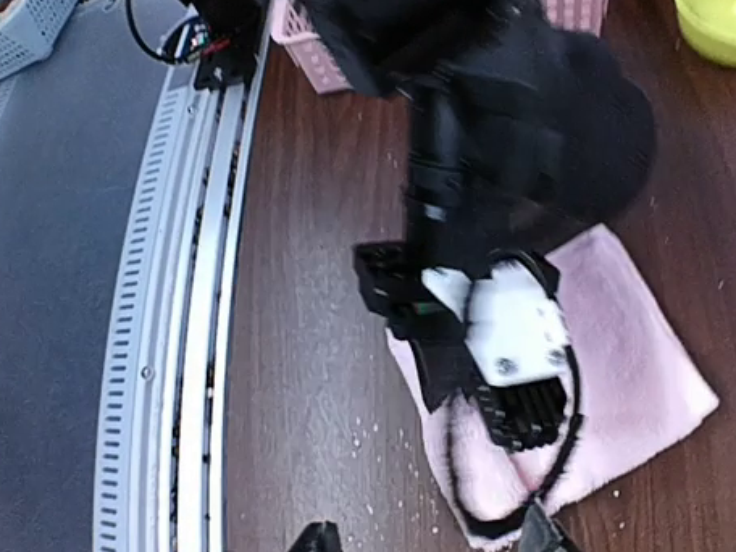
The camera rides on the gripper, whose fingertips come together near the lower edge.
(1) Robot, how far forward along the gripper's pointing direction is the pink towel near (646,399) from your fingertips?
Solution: About 20.6 centimetres.
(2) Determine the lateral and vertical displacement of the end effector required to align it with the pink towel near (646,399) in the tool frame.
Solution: 14.6 centimetres right / 13.4 centimetres down.
